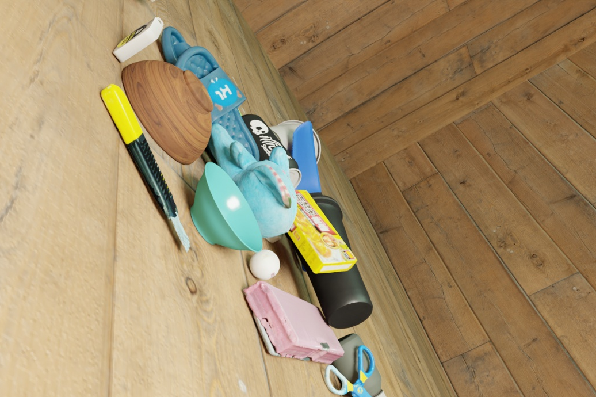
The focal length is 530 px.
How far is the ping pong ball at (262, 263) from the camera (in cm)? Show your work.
Endpoints: (248, 265), (280, 265)
True size: about 4.2 cm
Size in the image = 280 - 248 = 32 px
Depth = focal length * true size / size in the image = 530 * 4.2 / 32 = 69.6 cm
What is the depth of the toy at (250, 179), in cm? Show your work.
Endpoints: (216, 123), (285, 233)
True size: about 18.3 cm
Size in the image = sqrt((285 - 216)^2 + (233 - 123)^2) = 130 px
Depth = focal length * true size / size in the image = 530 * 18.3 / 130 = 74.6 cm
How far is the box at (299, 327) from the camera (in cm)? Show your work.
Endpoints: (243, 290), (342, 355)
True size: about 16.0 cm
Size in the image = sqrt((342 - 243)^2 + (355 - 290)^2) = 118 px
Depth = focal length * true size / size in the image = 530 * 16.0 / 118 = 71.9 cm
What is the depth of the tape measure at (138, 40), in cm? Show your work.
Endpoints: (114, 56), (163, 23)
True size: about 7.5 cm
Size in the image = sqrt((163 - 114)^2 + (56 - 23)^2) = 59 px
Depth = focal length * true size / size in the image = 530 * 7.5 / 59 = 67.4 cm
